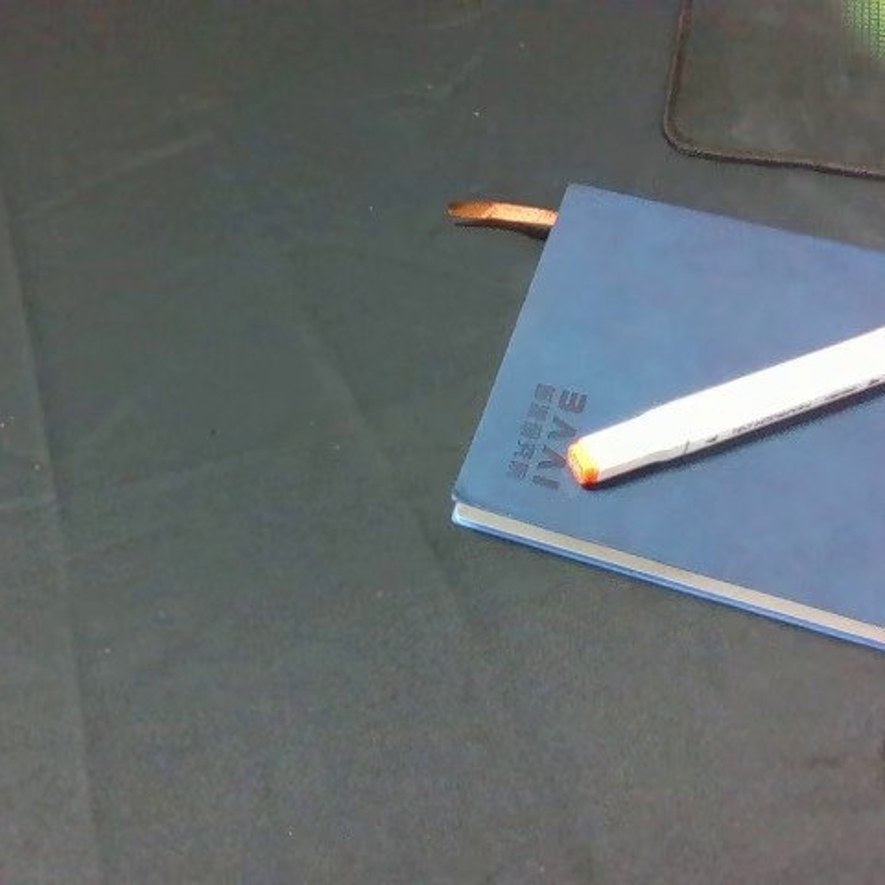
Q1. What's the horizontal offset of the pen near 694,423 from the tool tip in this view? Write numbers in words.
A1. Right: ten centimetres

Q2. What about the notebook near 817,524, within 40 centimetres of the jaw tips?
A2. Yep

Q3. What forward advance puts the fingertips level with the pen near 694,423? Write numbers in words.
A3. Twenty-five centimetres

